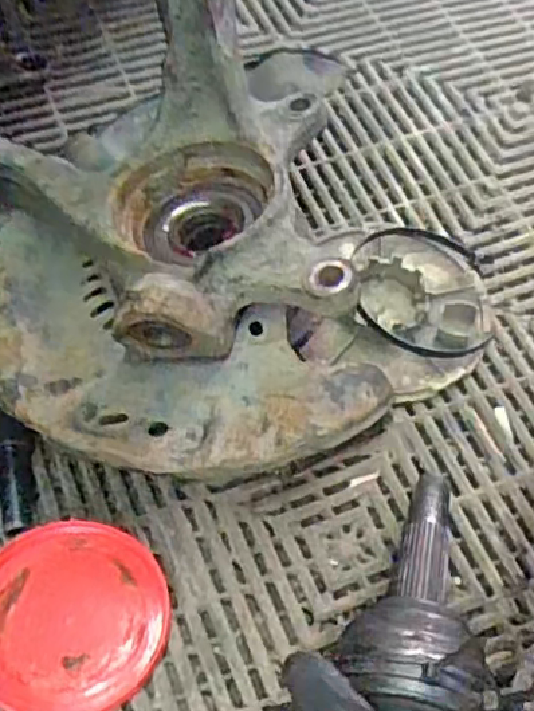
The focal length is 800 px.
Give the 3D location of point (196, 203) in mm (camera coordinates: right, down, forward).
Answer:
(-38, -82, 448)

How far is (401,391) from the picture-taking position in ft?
1.62

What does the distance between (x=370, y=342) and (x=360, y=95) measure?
9.06 inches

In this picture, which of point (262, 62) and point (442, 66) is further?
point (442, 66)

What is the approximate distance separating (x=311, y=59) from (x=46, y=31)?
0.26m

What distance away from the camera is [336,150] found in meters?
0.61

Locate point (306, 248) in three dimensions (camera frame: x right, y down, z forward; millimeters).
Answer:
(20, -51, 397)

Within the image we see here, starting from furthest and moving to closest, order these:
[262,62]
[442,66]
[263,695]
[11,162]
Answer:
1. [442,66]
2. [262,62]
3. [11,162]
4. [263,695]

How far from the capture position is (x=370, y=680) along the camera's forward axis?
12.51 inches

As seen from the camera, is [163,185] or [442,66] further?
[442,66]

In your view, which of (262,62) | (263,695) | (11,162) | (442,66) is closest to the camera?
(263,695)

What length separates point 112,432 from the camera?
390 millimetres

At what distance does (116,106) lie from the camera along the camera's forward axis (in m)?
0.62

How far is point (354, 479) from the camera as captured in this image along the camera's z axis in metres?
0.47

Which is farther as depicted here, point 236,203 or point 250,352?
point 236,203

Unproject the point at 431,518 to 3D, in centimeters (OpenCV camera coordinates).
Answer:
(8.9, 8.8, 41.8)

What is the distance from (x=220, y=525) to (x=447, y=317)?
204 mm

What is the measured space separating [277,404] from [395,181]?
10.74 inches

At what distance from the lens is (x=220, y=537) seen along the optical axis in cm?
44.5

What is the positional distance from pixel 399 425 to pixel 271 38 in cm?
36.2

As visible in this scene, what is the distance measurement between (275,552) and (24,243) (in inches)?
8.75

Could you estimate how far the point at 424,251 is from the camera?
55.2 centimetres

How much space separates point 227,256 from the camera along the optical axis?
0.40m
